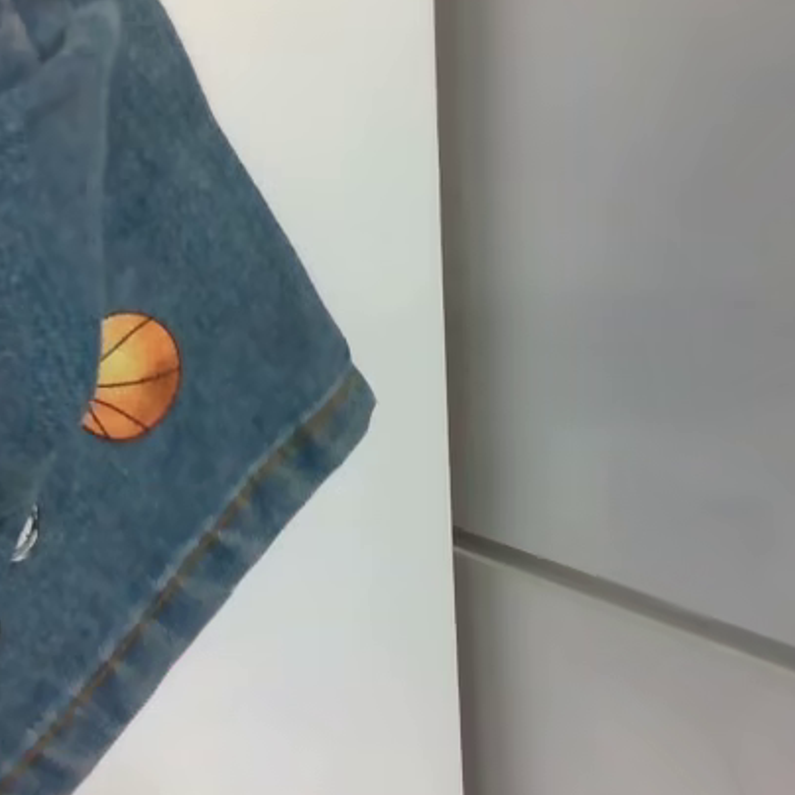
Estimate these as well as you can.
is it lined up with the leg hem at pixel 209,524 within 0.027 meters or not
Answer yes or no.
no

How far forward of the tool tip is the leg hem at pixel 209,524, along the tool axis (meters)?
About 0.126 meters, forward only.

